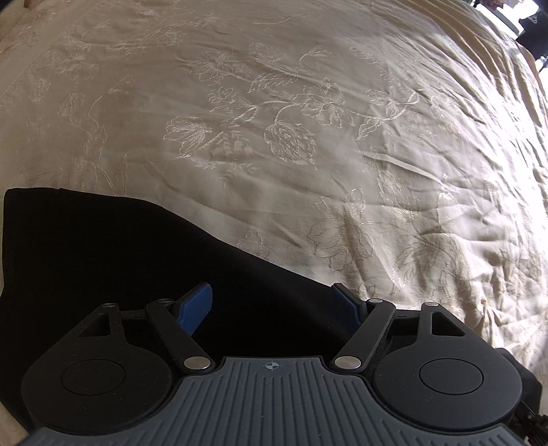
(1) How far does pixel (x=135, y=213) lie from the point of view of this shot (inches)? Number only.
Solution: 7.2
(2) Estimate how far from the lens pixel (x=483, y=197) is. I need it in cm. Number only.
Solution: 25.4
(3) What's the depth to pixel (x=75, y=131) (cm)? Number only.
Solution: 22.5
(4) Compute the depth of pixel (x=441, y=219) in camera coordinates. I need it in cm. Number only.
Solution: 23.2
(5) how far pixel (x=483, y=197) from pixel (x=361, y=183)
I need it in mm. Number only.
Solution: 207
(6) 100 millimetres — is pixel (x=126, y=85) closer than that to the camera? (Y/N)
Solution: N.
